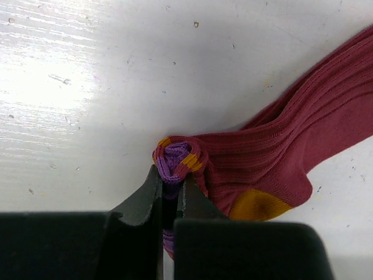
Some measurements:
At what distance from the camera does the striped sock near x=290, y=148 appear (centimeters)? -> That's 16.6 cm.
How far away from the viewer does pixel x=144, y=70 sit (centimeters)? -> I'd estimate 13.2 cm.
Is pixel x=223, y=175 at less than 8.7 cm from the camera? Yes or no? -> no
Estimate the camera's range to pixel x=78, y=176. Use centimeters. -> The camera is 15.3 cm from pixel x=78, y=176.
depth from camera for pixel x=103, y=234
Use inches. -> It's roughly 1.3 in from the lens.
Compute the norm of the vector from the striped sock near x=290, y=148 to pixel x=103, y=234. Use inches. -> ~6.2 in
